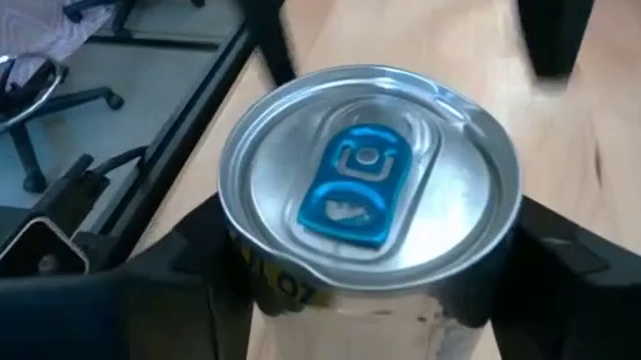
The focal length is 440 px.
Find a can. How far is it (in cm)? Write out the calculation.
Pixel: (369, 170)
Opposite edges: (227, 218), (516, 218)
Apparent size = 516 - 227 = 289 px
Physical size ≈ 4.6 cm
Depth = focal length * physical size / apparent size = 440 * 4.6 / 289 = 7.0 cm
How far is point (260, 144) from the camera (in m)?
0.082
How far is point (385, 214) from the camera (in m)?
0.068
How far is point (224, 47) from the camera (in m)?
0.353
